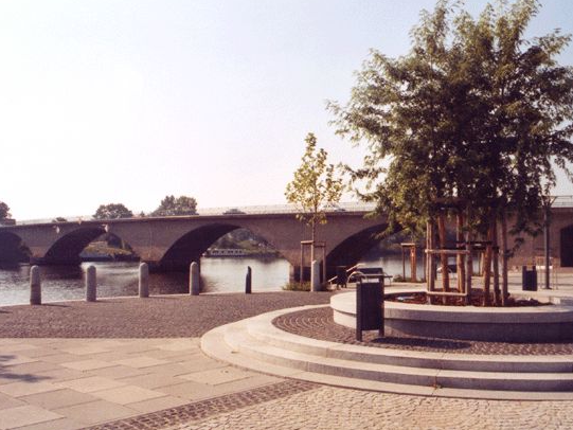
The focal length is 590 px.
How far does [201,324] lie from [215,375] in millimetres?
5037

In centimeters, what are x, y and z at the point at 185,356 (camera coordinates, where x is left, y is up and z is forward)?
(169, -238, 995)

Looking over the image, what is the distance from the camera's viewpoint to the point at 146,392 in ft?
25.0

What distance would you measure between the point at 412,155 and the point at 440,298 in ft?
9.86

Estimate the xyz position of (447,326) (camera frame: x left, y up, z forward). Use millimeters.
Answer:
(-2653, -1842, 9656)

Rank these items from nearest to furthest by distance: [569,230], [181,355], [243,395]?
[243,395] < [181,355] < [569,230]

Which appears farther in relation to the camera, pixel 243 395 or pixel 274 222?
pixel 274 222

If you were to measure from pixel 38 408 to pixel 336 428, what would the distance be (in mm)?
3481

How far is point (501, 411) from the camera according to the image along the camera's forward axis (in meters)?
6.68

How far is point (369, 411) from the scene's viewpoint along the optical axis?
672 cm

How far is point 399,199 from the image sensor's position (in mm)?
11974

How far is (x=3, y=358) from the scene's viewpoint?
32.1 feet

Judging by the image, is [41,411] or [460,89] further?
[460,89]

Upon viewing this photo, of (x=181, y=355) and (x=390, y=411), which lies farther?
(x=181, y=355)

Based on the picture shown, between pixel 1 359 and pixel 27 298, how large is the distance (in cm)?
2588

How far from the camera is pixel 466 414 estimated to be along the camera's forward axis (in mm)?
6569

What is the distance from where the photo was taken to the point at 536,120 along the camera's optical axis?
11.3m

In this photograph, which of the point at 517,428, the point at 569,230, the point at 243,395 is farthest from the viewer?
the point at 569,230

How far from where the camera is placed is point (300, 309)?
14.2 metres

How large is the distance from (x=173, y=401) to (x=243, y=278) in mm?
44445

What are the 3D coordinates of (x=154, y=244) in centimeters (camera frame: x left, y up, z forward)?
(1371, -303, 6155)

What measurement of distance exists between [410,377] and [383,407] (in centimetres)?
110

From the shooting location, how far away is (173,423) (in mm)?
6347
